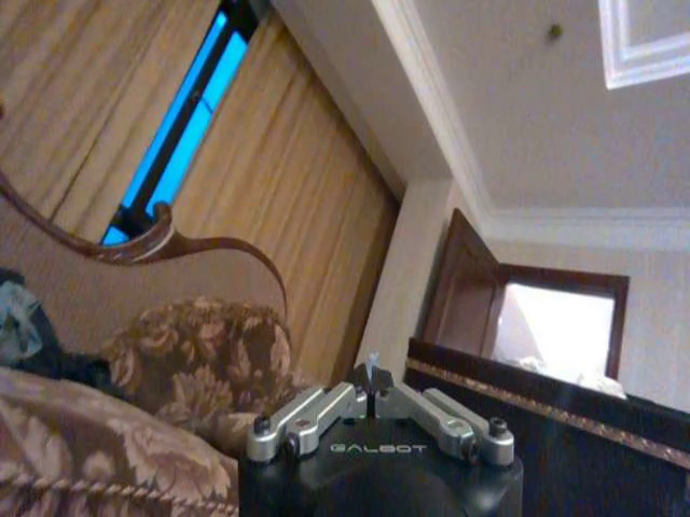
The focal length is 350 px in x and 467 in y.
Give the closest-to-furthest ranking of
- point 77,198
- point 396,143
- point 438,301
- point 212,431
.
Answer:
point 212,431 < point 77,198 < point 438,301 < point 396,143

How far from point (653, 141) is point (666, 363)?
1114mm

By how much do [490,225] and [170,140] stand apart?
2827 millimetres

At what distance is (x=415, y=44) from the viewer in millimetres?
2457

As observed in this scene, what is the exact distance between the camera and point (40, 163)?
1625mm

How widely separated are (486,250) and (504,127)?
83.6 cm

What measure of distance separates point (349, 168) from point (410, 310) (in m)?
1.142

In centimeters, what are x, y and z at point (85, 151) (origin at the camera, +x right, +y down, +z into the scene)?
(-131.4, -41.9, 174.0)

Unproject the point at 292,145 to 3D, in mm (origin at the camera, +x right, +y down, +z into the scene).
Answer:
(-441, -689, 2750)

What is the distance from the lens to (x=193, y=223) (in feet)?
7.307

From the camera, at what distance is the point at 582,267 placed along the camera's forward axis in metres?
2.866

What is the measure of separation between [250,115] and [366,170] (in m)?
1.293

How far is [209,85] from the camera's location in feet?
7.687

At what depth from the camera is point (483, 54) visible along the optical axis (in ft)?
7.569

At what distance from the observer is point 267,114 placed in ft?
8.409

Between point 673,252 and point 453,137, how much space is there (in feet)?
5.595

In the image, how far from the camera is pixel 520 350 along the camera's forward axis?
116.69 inches

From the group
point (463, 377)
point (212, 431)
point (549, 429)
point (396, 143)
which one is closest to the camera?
point (549, 429)

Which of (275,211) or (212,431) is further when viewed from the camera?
(275,211)

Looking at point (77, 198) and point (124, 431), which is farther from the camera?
point (77, 198)

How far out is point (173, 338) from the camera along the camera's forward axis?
1266 mm

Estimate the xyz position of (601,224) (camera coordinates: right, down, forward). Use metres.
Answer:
(2.089, -0.239, 2.880)
